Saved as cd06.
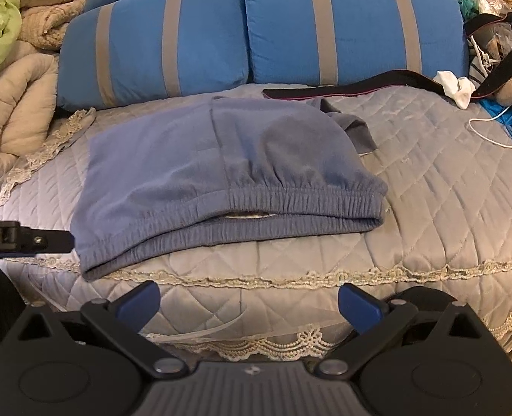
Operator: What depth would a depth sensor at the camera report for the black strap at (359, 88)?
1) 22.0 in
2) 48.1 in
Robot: 1)
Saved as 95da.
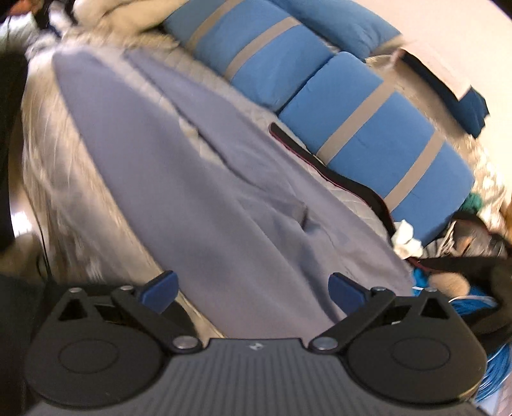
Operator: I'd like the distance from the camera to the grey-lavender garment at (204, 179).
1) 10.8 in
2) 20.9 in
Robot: 1)
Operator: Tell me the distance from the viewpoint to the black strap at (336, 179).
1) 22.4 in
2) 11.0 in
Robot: 1)
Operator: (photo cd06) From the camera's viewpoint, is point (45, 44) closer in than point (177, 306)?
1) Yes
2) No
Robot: 2)
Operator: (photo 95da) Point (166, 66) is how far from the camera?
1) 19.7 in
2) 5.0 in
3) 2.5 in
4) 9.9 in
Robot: 1)
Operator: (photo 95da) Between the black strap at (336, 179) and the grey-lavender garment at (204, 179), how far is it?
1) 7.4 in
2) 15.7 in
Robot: 2)
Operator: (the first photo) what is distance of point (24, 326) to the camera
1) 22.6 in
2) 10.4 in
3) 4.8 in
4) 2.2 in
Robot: 4)
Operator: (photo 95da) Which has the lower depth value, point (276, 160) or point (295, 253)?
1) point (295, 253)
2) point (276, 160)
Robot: 1)
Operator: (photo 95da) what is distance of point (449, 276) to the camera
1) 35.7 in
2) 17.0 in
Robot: 2)
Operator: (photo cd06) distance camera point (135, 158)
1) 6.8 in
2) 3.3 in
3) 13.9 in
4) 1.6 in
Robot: 3)
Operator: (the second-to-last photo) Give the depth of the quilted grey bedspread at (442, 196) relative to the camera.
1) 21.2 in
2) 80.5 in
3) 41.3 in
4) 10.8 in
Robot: 4)
